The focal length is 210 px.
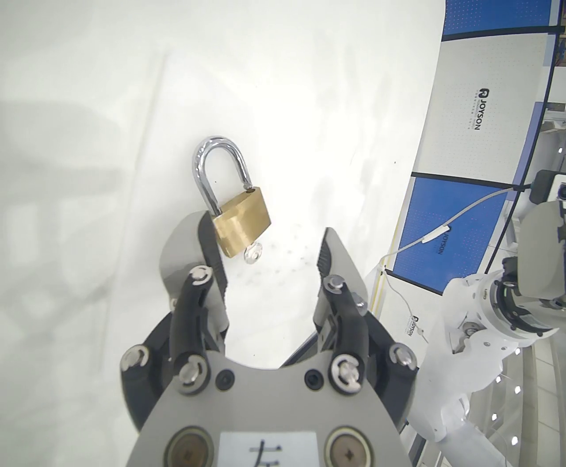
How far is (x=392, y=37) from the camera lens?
243 millimetres

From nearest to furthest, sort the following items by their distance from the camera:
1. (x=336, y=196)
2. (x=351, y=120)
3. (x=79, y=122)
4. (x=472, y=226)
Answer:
(x=79, y=122)
(x=351, y=120)
(x=336, y=196)
(x=472, y=226)

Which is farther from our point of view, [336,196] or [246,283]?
[336,196]

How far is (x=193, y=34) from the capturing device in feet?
0.335

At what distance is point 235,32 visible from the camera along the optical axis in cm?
11.6

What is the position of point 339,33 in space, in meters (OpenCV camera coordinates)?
(0.057, -0.176, 0.176)

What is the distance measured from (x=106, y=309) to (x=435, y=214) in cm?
320.7

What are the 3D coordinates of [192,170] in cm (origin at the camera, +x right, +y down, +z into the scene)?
(-5.0, -3.8, 12.6)

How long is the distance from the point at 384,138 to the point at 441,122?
2.739m

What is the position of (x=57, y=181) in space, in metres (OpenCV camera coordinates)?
(-0.094, -0.022, 0.085)

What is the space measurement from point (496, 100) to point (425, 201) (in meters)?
1.209

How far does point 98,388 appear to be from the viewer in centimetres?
12.8

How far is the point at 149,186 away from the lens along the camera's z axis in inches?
4.43

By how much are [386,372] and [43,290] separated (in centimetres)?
15.1

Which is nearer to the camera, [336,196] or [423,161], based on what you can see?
[336,196]

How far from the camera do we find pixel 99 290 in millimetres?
111

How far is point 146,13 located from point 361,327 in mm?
160

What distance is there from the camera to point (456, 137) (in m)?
2.156

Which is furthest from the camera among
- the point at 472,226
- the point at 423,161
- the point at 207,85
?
the point at 423,161

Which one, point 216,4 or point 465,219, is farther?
point 465,219

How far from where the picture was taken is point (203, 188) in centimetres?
12.8

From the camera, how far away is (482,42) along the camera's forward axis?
1714 mm

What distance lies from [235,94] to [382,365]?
15.7cm
